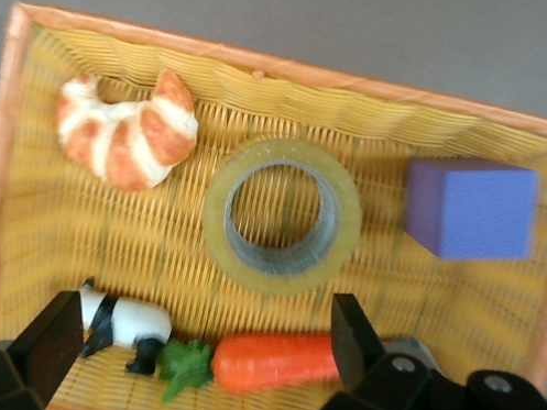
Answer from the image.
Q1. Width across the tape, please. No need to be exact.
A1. 11 centimetres

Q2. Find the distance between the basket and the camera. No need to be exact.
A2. Around 34 centimetres.

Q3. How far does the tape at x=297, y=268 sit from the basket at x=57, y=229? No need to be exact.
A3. Close to 19 centimetres.

